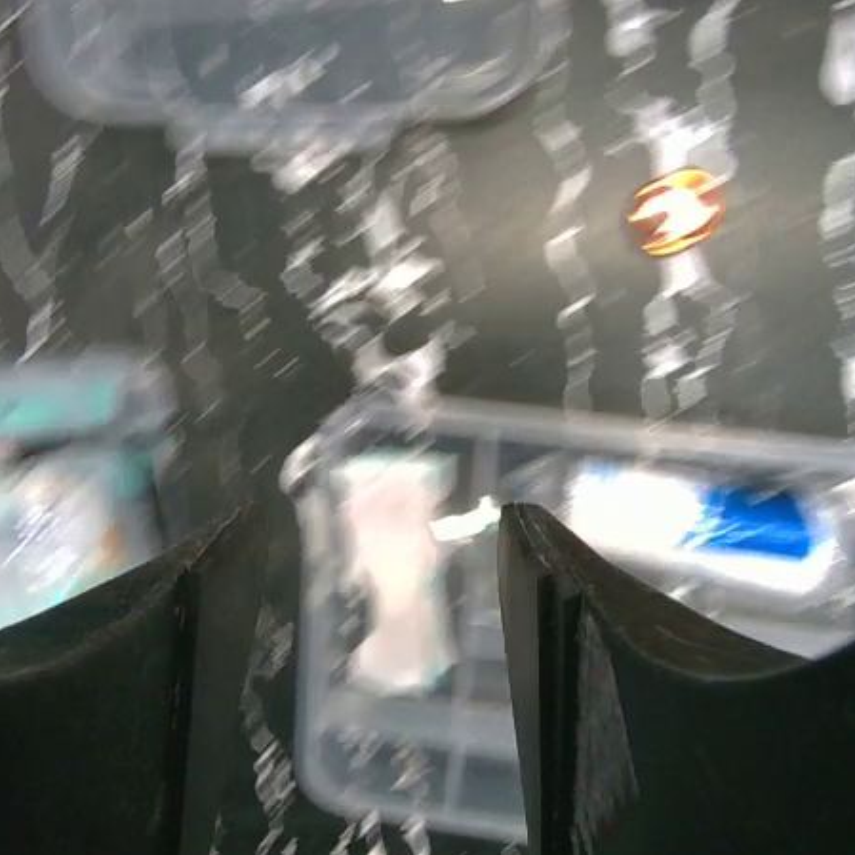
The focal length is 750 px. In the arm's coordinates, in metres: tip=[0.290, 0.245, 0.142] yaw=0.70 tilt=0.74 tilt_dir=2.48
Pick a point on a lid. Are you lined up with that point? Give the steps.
Lid: at (240, 58)
Spot straight below the gripper: (457, 422)
Offset right in the picture: about -0.078 m
Offset up in the picture: about 0.128 m
Picture right, in the arm's axes = (cos(yaw), sin(yaw)) = (cos(0.70), sin(0.70)) = (0.765, 0.644)
Picture up, in the arm's axes = (-sin(yaw), cos(yaw)) = (-0.644, 0.765)
Move = offset right * picture right + offset up * picture up = -0.078 * (0.765, 0.644) + 0.128 * (-0.644, 0.765) = (-0.142, 0.048) m
Target = tip + move = (0.290, 0.245) + (-0.142, 0.048) = (0.148, 0.293) m
Length of the move = sqrt((-0.142)^2 + 0.048^2) = 0.150 m
Lined up (within 0.02 m)? 0.150 >= 0.02, so no
